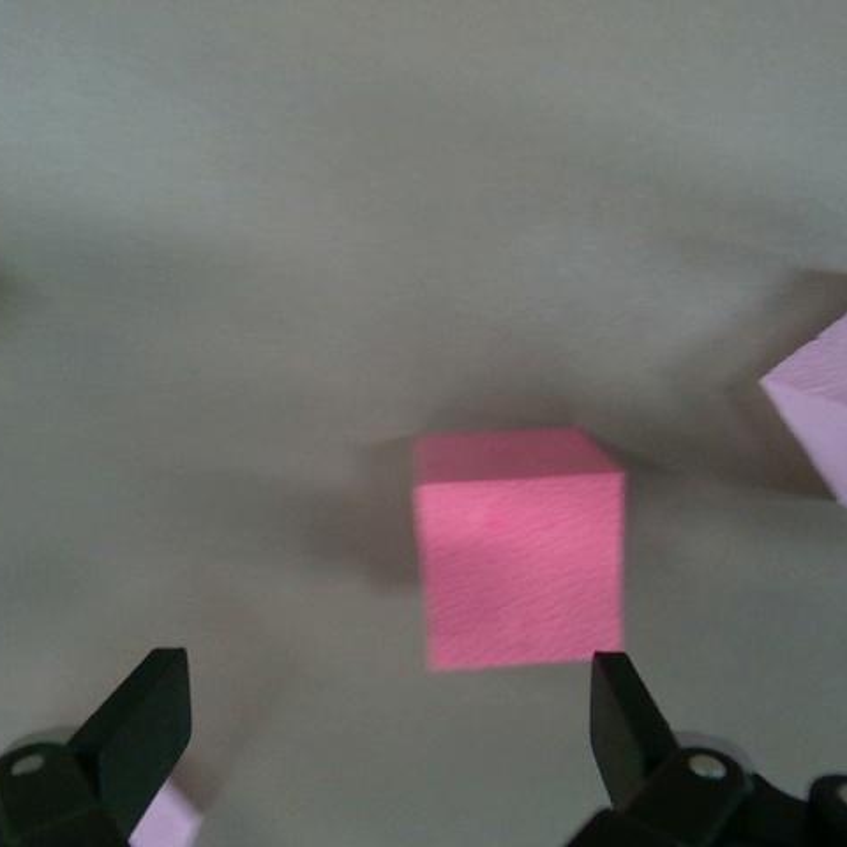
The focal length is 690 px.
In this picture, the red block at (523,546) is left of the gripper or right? right
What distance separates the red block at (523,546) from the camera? 19.5 cm
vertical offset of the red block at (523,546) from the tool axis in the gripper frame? up by 2.7 cm
